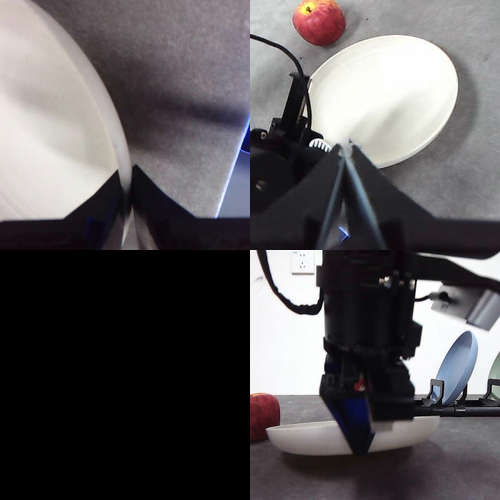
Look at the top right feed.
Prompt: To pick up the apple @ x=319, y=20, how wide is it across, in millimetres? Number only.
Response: 77

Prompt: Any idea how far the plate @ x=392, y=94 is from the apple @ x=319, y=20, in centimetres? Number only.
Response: 15.0

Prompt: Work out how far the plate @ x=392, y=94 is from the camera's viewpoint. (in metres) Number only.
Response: 0.440

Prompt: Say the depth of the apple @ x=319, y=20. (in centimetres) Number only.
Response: 48.5

